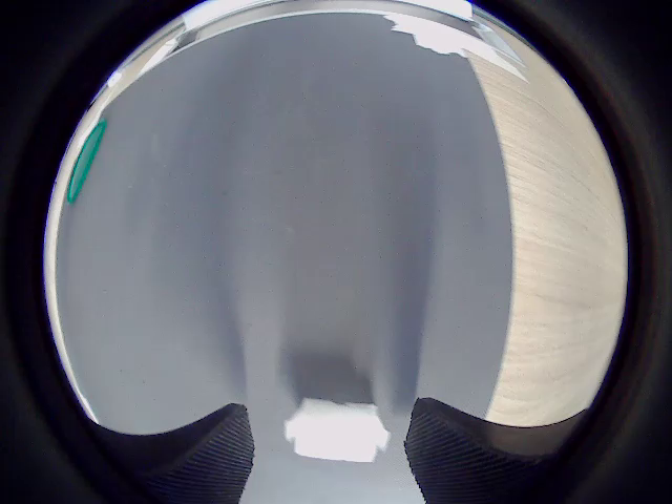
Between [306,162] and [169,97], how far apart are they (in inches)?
4.23

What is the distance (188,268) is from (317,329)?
5.4 centimetres

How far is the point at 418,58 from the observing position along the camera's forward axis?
102 millimetres

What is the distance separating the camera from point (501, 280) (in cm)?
9.3

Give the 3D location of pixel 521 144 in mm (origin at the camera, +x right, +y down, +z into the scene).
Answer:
(85, -54, 97)

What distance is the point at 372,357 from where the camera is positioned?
0.306ft

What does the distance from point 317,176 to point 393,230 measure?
0.03 m

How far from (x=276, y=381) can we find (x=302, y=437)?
0.03 meters

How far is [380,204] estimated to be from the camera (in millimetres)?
97

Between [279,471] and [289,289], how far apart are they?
0.09m

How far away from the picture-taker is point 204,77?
107mm

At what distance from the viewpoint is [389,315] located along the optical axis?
0.309ft

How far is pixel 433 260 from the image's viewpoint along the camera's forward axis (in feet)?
0.31

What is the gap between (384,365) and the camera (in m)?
0.09

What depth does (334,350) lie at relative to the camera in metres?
0.09

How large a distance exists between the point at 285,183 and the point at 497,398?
0.12 metres

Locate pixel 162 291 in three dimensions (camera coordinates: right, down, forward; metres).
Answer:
(-0.072, 0.013, 0.099)

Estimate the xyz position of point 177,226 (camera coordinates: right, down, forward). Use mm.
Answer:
(-64, -14, 100)
